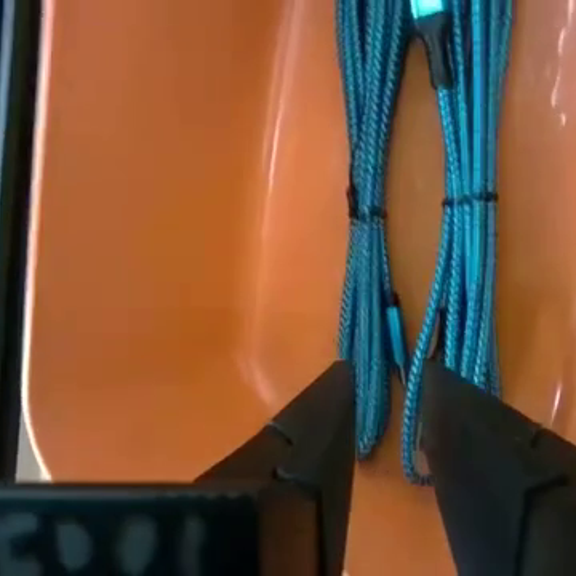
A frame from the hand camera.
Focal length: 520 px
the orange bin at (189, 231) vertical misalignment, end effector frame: up by 0.016 m
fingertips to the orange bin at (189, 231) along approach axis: 0.072 m
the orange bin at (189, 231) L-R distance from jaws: left by 0.060 m
